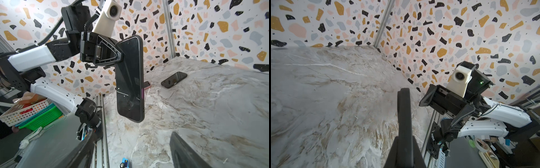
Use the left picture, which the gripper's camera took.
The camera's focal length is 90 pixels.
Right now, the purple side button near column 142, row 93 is 8.1 cm from the gripper tips.
